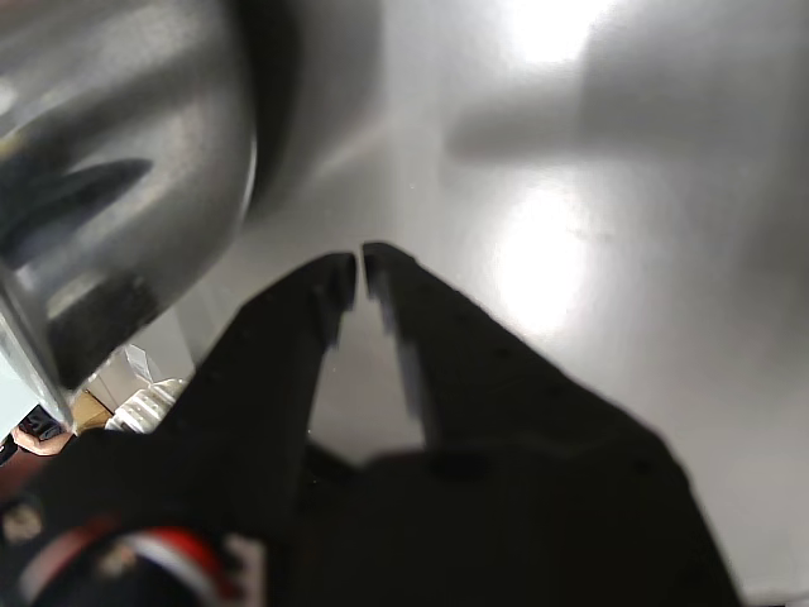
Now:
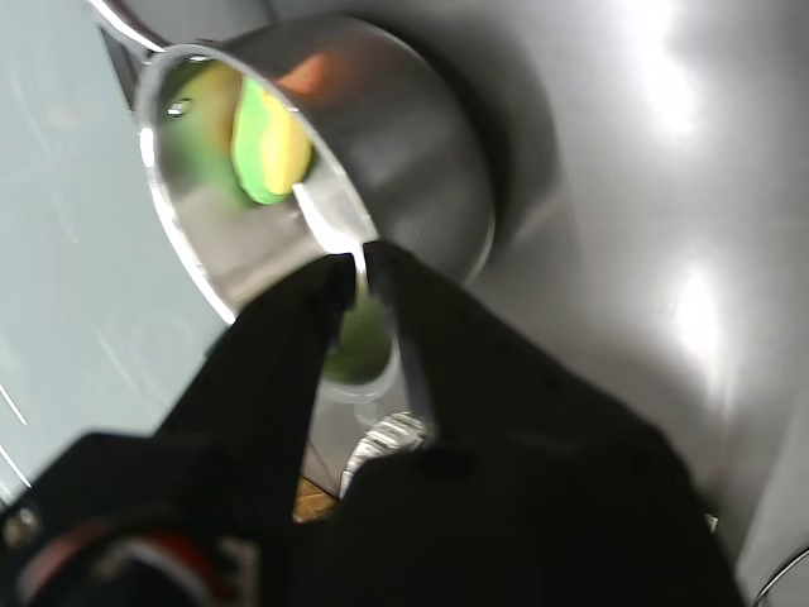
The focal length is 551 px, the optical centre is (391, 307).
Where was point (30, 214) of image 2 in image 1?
out of view
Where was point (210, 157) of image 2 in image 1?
out of view
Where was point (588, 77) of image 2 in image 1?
out of view
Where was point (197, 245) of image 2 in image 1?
out of view
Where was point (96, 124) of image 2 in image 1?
out of view
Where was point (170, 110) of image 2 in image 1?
out of view
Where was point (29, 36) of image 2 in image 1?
out of view
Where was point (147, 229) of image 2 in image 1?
out of view
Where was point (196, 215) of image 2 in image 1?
out of view
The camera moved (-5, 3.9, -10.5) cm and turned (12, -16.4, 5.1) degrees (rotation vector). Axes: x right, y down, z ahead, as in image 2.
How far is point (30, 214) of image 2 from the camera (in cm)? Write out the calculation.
Match in image 1: out of view, so can't triangulate
Estimated depth: about 43.4 cm
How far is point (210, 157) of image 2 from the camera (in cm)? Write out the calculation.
Match in image 1: out of view, so can't triangulate
Estimated depth: about 33.9 cm
